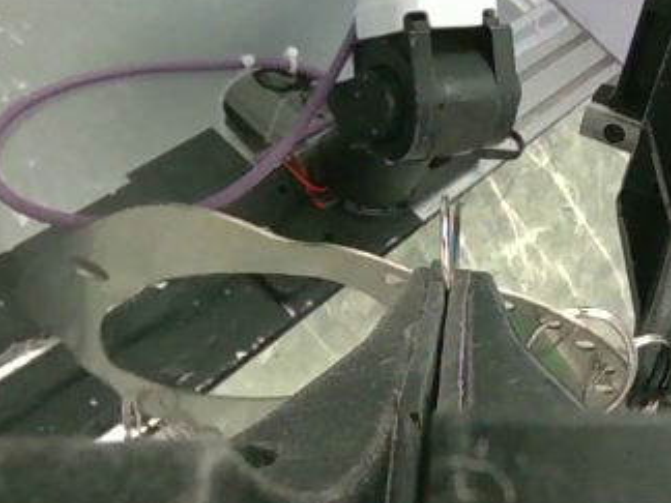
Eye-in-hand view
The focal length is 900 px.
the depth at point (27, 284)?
483 millimetres
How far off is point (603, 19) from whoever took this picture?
732 millimetres
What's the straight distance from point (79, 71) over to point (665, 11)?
426 millimetres
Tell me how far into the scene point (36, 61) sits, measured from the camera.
557 millimetres
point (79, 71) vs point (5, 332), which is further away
Point (79, 71)
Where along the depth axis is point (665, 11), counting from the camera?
208 millimetres
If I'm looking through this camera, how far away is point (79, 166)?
528 millimetres
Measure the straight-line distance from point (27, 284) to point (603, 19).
501 millimetres
